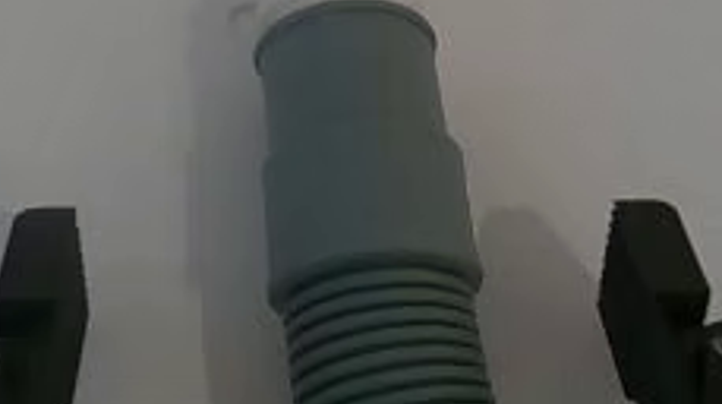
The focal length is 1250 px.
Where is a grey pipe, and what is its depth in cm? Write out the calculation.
Position in the image: (367, 355)
Edge pixels: (269, 285), (474, 248)
Span in the image = √((474 - 269)² + (285 - 248)²) = 208 px
True span ≈ 2.6 cm
Distance = focal length × true span / span in the image = 1250 × 2.6 / 208 = 15.6 cm
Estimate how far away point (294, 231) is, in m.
0.158
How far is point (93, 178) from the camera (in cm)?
18.5
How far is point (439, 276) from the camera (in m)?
0.155
